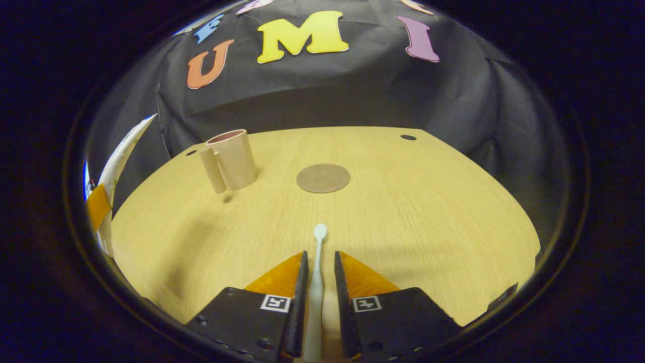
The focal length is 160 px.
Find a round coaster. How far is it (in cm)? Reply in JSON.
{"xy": [323, 178], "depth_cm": 28.6}
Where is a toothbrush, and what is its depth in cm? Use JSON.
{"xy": [321, 237], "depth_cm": 17.1}
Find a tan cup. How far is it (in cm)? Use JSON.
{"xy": [227, 155], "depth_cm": 22.7}
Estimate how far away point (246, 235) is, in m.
0.184
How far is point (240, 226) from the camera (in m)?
0.196
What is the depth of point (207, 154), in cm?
18.1
